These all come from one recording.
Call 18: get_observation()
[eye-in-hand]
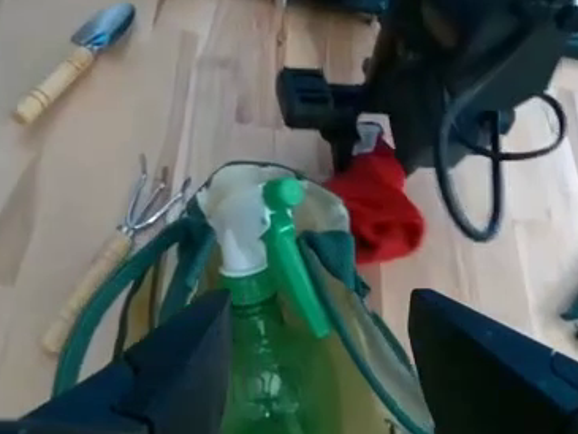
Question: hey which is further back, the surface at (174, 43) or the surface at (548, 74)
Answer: the surface at (174, 43)

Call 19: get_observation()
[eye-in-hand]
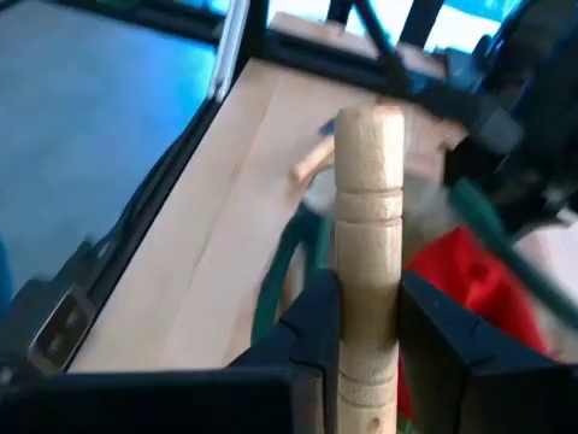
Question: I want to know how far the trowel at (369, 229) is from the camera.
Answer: roughly 9.0 centimetres

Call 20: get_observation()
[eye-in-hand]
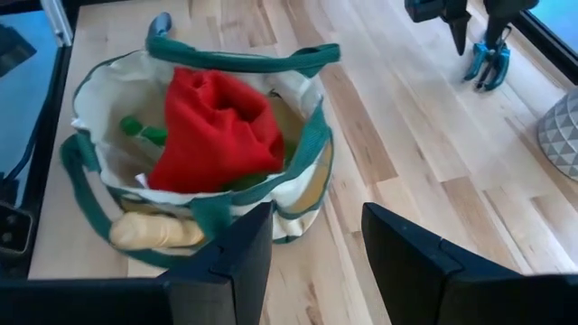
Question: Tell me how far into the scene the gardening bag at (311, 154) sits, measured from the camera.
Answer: roughly 19.8 centimetres

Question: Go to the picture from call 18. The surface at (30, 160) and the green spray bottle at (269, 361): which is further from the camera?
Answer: the surface at (30, 160)

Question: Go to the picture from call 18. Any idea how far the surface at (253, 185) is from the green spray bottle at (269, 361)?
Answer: roughly 8.5 centimetres

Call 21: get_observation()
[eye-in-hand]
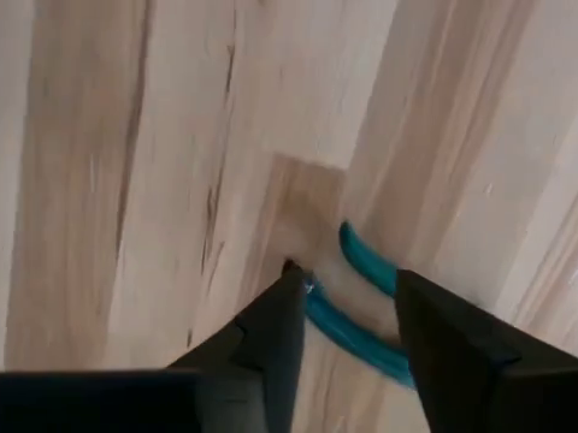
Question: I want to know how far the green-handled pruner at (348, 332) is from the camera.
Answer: roughly 17.4 centimetres

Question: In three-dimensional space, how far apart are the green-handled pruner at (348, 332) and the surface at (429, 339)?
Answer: roughly 9.9 centimetres

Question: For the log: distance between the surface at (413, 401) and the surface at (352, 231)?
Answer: roughly 10.0 centimetres

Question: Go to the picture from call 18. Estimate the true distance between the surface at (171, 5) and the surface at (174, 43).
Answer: roughly 5.0 centimetres

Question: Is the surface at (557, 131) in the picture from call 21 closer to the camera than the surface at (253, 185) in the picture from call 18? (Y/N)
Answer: Y

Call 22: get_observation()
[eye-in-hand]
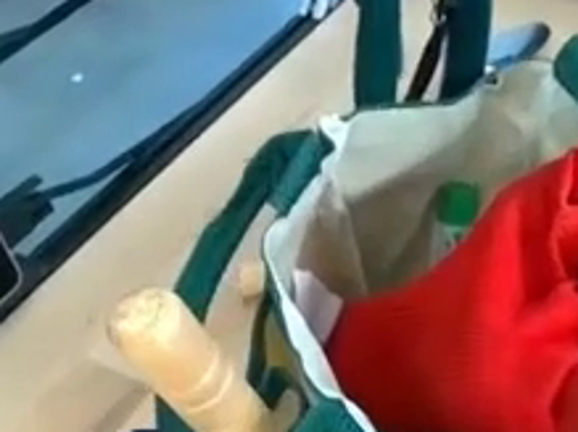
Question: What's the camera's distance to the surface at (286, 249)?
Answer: roughly 24.4 centimetres

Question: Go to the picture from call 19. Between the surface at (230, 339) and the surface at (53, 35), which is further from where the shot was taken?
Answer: the surface at (53, 35)

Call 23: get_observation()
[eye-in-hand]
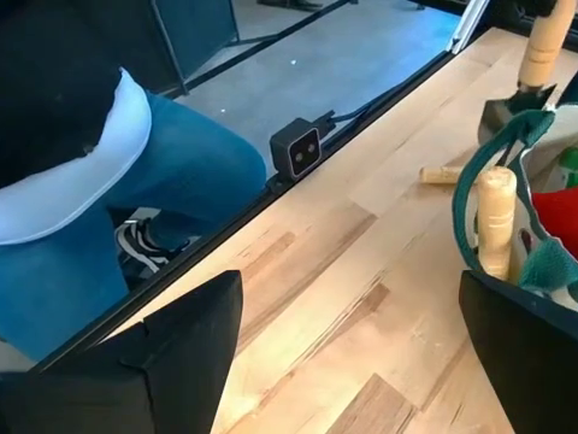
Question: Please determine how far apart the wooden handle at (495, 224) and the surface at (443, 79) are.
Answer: roughly 38.8 centimetres

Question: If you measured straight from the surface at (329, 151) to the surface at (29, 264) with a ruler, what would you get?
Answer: roughly 49.0 centimetres

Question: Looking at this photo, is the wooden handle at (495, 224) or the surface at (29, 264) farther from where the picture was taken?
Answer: the surface at (29, 264)

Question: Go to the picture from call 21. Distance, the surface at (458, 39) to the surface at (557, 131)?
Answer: roughly 6.2 centimetres

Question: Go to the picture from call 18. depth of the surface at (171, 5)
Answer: roughly 50.1 centimetres

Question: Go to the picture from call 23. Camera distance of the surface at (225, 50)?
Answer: roughly 230.2 centimetres

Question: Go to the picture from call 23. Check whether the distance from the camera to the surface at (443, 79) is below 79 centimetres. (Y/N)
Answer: Y

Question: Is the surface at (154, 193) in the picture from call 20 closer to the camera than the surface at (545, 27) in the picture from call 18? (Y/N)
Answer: Y

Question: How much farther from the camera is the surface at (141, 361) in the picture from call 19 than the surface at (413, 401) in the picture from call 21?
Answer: 8.4 centimetres

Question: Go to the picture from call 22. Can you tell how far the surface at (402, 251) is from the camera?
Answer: roughly 32.4 centimetres

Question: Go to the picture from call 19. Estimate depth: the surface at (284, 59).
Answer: roughly 54.7 centimetres

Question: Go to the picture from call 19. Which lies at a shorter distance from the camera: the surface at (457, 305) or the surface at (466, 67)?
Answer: the surface at (457, 305)

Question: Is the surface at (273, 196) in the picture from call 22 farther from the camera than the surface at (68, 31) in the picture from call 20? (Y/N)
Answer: N

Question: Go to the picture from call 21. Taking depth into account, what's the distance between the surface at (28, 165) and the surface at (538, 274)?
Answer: roughly 23.5 centimetres

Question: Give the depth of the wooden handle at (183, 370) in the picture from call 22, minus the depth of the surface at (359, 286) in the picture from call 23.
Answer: -16.1 centimetres

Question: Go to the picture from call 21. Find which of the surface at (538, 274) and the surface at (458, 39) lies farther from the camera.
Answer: the surface at (538, 274)

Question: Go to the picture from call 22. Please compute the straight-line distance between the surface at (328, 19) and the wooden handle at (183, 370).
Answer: roughly 47.2 centimetres

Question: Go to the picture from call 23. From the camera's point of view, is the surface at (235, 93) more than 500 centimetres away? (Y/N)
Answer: N

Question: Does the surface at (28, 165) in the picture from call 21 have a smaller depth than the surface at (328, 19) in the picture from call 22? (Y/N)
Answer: Y

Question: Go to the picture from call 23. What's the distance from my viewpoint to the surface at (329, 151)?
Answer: roughly 43.4 centimetres

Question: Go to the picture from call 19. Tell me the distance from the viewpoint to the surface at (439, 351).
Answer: roughly 6.6 centimetres

